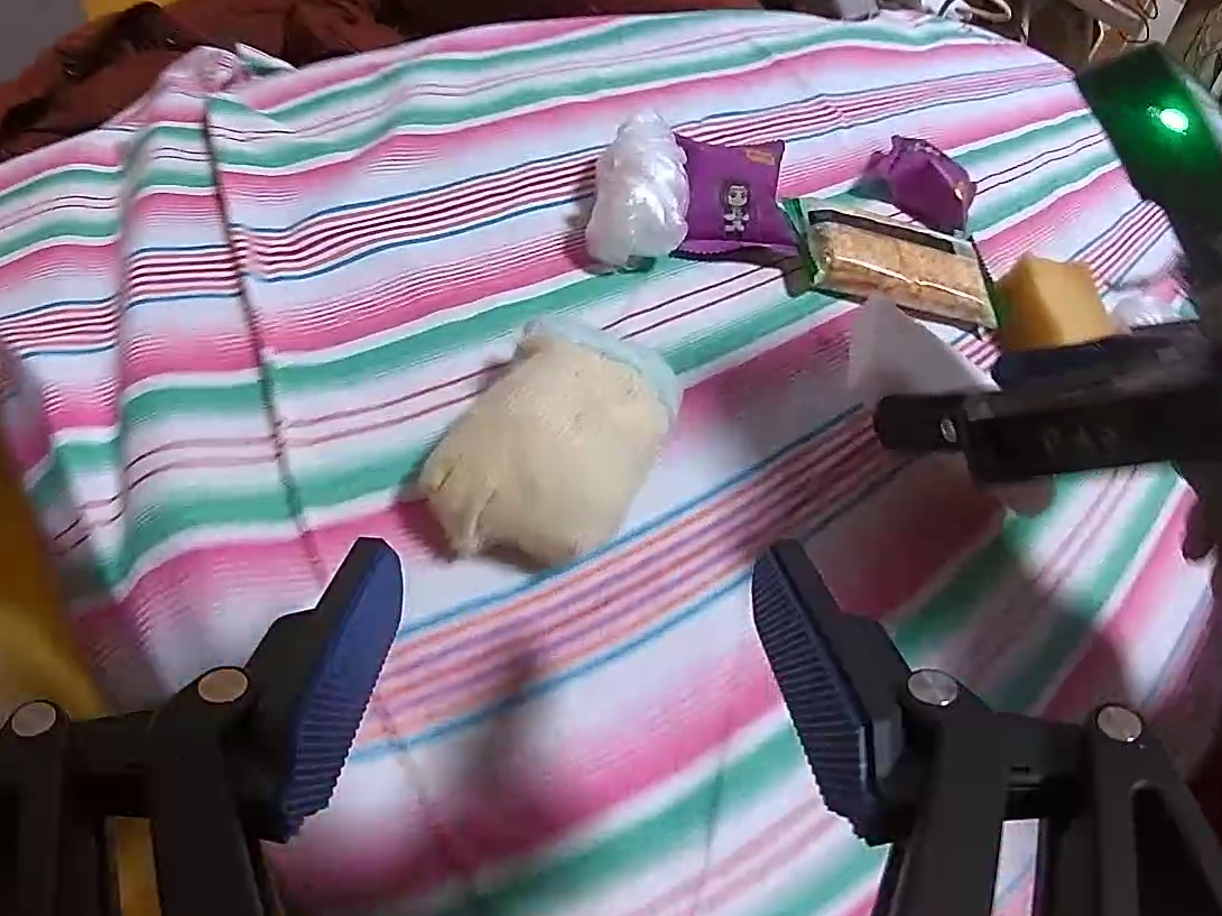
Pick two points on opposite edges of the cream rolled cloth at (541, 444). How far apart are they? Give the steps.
Real span ≈ 5.3 cm
Opposite edges: (476, 396), (628, 508)
Apparent span = √((628 − 476)² + (508 − 396)²) = 189 px
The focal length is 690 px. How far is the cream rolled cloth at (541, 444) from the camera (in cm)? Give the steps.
Depth = focal length × real span ÷ apparent span = 690 × 5.3 ÷ 189 = 19.3 cm
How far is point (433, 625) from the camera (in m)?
0.184
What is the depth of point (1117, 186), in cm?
41.4
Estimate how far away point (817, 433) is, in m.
0.244
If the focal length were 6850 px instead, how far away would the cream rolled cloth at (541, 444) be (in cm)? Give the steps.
Depth = focal length × real span ÷ apparent span = 6850 × 5.3 ÷ 189 = 192.1 cm
